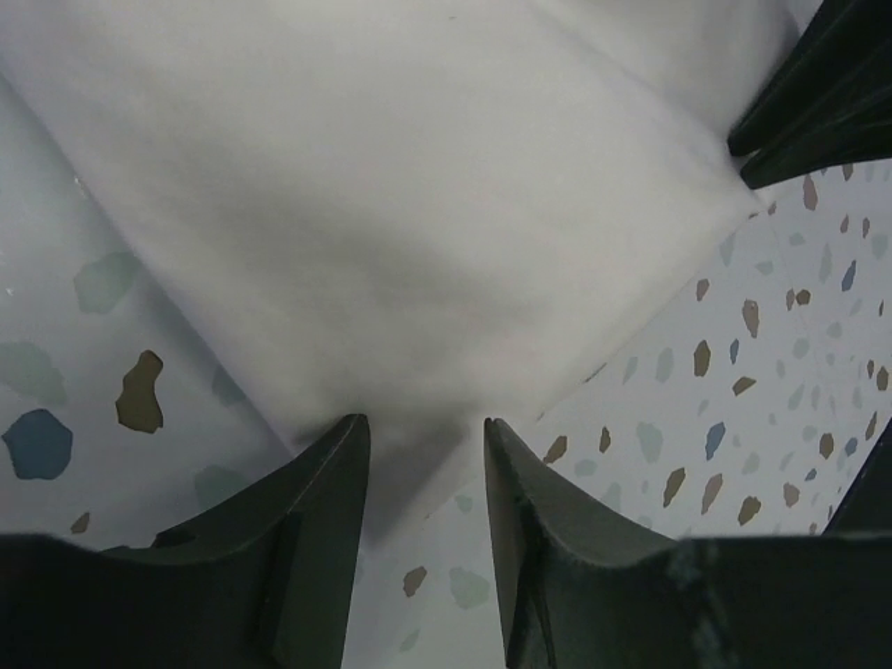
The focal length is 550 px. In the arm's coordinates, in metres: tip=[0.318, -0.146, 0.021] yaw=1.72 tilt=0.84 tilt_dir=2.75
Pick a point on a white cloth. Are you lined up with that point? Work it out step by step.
White cloth: at (413, 209)
Where the gripper would land, going straight down: (405, 417)
Error right in the image ≈ 0.002 m
Error up in the image ≈ 0.058 m
Image right, in the arm's axes = (cos(yaw), sin(yaw)) = (cos(1.72), sin(1.72)) = (-0.149, 0.989)
Image up, in the arm's axes = (-sin(yaw), cos(yaw)) = (-0.989, -0.149)
Move = error right × image right + error up × image up = 0.002 × (-0.149, 0.989) + 0.058 × (-0.989, -0.149) = (-0.058, -0.007) m
Target = tip + move = (0.318, -0.146) + (-0.058, -0.007) = (0.260, -0.153) m
Distance to move = √((-0.058)² + (-0.007)²) = 0.058 m
Lined up (within 0.02 m)? 0.058 ≥ 0.02, so no
